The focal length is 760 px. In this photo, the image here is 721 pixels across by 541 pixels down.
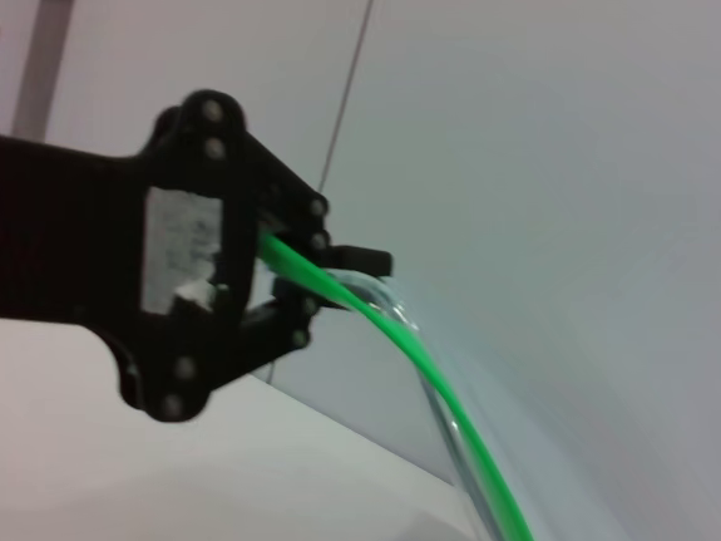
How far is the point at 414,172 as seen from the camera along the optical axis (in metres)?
0.526

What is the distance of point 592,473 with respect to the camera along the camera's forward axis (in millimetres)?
445

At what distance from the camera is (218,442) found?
473 mm

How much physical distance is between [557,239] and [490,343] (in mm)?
78

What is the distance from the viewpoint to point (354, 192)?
0.554m

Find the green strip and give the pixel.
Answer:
(457,411)

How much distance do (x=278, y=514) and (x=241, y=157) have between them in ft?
0.907

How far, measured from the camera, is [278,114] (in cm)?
61.5

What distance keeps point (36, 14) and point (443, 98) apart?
534mm

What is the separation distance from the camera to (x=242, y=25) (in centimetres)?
64.2

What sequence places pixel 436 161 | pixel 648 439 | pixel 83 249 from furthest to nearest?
pixel 436 161, pixel 648 439, pixel 83 249

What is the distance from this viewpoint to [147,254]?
17.3cm

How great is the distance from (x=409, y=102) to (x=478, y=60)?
56 mm

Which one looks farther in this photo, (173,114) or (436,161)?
(436,161)

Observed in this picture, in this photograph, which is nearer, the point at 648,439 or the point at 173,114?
the point at 173,114

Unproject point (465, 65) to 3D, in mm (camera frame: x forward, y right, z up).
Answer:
(511, 71, 137)

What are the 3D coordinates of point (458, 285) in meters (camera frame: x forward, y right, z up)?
(0.500, 0.065, -0.010)

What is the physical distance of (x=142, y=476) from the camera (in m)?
0.405
